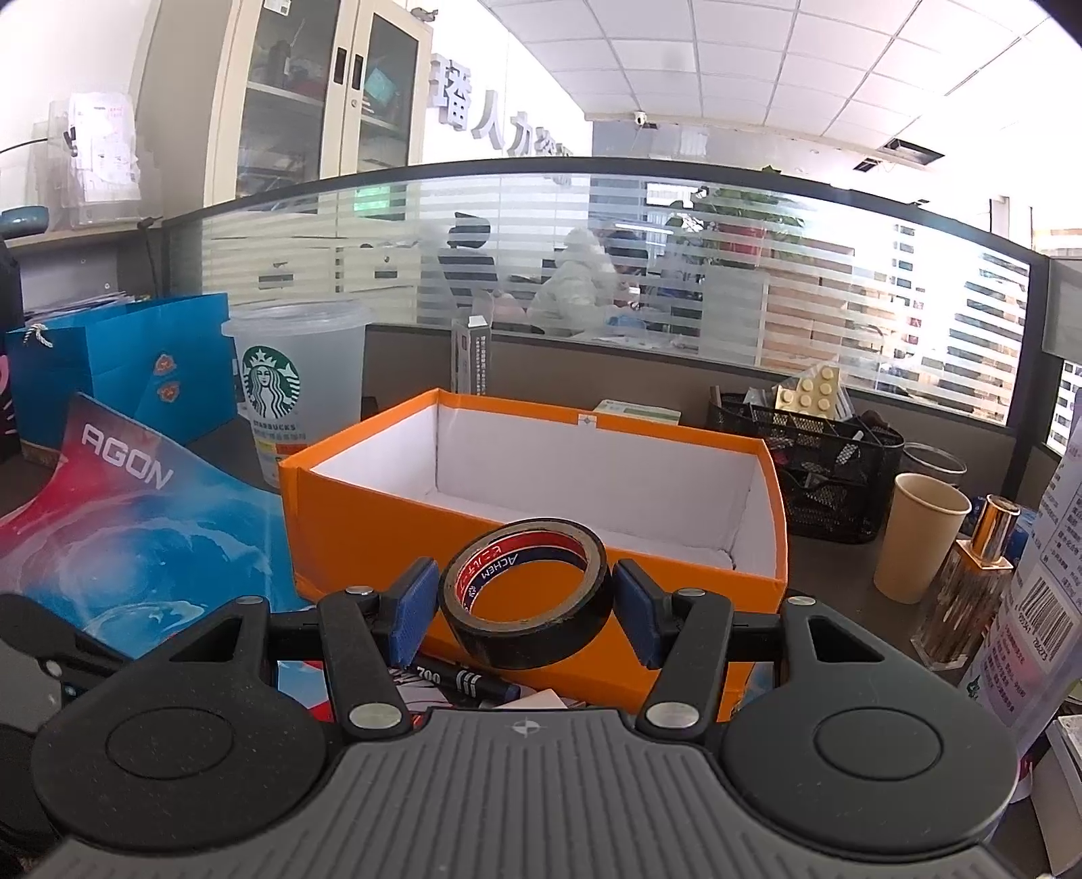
- Can the hand, opened 26mm, get around the tape roll at <535, 642>? Return a boolean.
= false
- How far away does the orange-rimmed box at <441, 468> sit from the point where this was shot? (Unit: millimeters) No need to be exact. Leave out the unit.
= 470
- How far apart are the orange-rimmed box at <441, 468> and the tape roll at <535, 642> in real space, point to point? (Unit: millimeters) No need to be exact. Leave out the unit.
= 361
